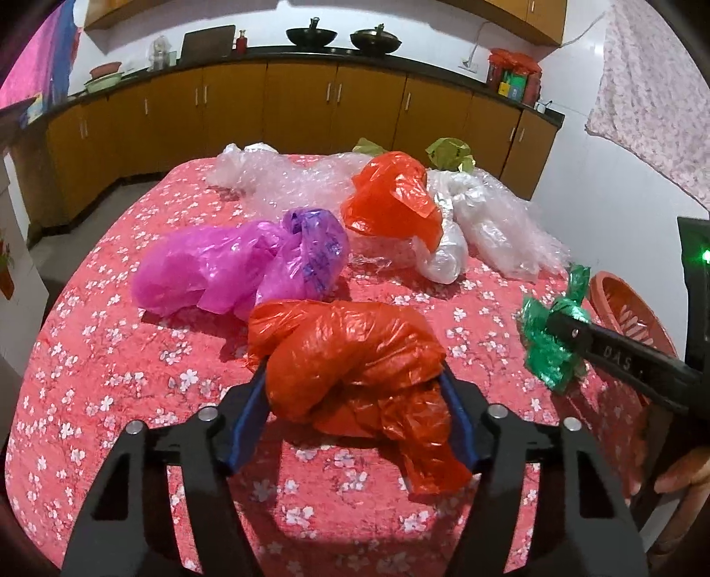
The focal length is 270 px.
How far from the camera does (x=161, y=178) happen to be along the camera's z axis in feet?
4.51

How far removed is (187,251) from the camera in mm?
126

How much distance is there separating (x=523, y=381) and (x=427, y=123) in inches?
62.96

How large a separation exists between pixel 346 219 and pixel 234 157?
0.15 m

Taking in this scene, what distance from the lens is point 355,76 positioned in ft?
3.71

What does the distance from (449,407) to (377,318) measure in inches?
1.68

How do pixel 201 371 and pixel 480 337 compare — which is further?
pixel 480 337

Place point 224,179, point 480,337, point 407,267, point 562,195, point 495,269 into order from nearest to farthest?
point 480,337 < point 407,267 < point 495,269 < point 224,179 < point 562,195

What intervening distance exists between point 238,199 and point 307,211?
15.0cm

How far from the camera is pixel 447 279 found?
7.81 inches

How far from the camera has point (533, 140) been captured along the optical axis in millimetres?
1370

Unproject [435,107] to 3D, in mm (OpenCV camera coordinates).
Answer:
(466, -1041, 1267)

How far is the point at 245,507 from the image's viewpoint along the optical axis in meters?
0.09

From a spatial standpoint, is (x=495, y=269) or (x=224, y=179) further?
(x=224, y=179)

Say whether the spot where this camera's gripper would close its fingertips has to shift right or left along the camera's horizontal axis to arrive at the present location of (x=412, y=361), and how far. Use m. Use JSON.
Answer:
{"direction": "right", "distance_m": 0.021}

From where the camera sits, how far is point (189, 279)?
0.418 feet

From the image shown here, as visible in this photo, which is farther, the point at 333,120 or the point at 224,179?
the point at 333,120

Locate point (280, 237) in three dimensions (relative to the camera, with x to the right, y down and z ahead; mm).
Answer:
(-43, -30, 152)

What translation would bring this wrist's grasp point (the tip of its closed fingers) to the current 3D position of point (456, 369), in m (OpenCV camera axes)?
(0.062, 0.014, 0.022)

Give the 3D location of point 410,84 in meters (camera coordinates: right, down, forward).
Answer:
(0.307, -1.121, 1.169)

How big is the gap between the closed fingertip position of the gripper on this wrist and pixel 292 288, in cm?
4.9

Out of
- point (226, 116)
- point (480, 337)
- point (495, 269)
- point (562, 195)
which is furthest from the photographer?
point (562, 195)

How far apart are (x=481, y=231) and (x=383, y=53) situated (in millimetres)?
1701

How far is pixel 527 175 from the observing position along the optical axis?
61.50 inches

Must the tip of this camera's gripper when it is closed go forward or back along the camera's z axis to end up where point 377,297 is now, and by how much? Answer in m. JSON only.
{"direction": "forward", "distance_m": 0.059}

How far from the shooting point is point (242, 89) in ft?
3.61

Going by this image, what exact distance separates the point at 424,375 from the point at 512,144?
1.94 m
